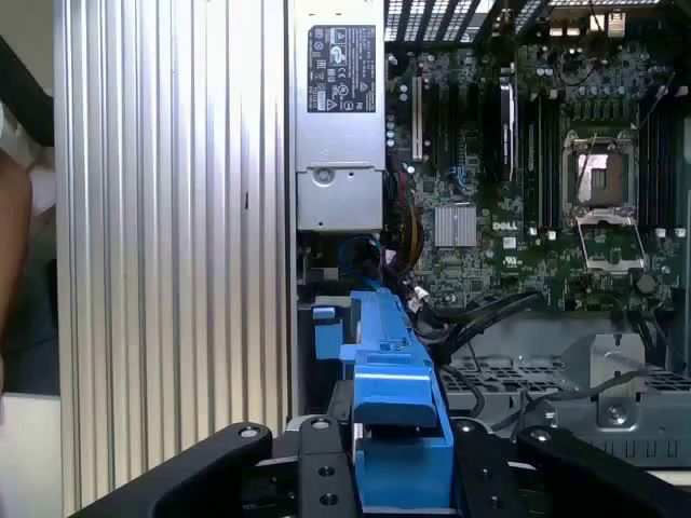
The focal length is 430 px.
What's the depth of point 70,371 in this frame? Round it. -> 48cm.
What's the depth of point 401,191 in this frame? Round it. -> 38cm.
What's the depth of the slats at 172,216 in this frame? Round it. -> 48cm.
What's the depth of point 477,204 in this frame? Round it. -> 45cm.
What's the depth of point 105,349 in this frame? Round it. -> 48cm.
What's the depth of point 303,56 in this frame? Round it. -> 31cm.
